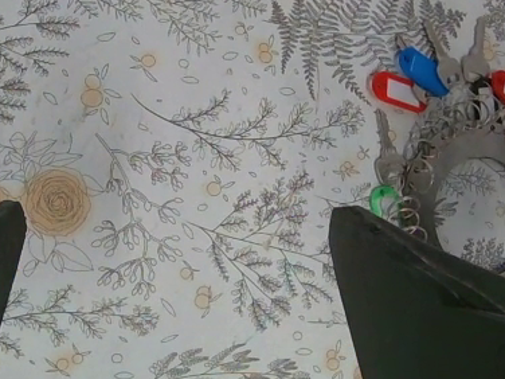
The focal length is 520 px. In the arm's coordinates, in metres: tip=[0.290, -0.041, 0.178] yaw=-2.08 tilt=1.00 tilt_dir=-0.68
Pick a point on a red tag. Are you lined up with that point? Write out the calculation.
Red tag: at (391, 88)
Spot straight below the gripper: (105, 208)
Error right in the image ~ 0.197 m
Error up in the image ~ 0.085 m
Image right, in the arm's axes = (cos(yaw), sin(yaw)) = (cos(-2.08), sin(-2.08)) = (-0.487, -0.873)
Image up, in the arm's axes = (-sin(yaw), cos(yaw)) = (0.873, -0.487)
Move = error right * image right + error up * image up = 0.197 * (-0.487, -0.873) + 0.085 * (0.873, -0.487) = (-0.022, -0.213) m
Goal = tip + move = (0.290, -0.041) + (-0.022, -0.213) = (0.268, -0.254) m
Length of the move = sqrt((-0.022)**2 + (-0.213)**2) = 0.214 m
Lined up (within 0.02 m)? 0.214 >= 0.02, so no
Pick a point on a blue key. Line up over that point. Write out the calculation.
Blue key: at (415, 65)
Spot straight below the gripper: (105, 208)
Error right in the image ~ 0.213 m
Error up in the image ~ 0.101 m
Image right, in the arm's axes = (cos(yaw), sin(yaw)) = (cos(-2.08), sin(-2.08)) = (-0.487, -0.873)
Image up, in the arm's axes = (-sin(yaw), cos(yaw)) = (0.873, -0.487)
Move = error right * image right + error up * image up = 0.213 * (-0.487, -0.873) + 0.101 * (0.873, -0.487) = (-0.016, -0.235) m
Goal = tip + move = (0.290, -0.041) + (-0.016, -0.235) = (0.274, -0.276) m
Length of the move = sqrt((-0.016)**2 + (-0.235)**2) = 0.236 m
Lined up already (within 0.02 m)? 0.236 >= 0.02, so no
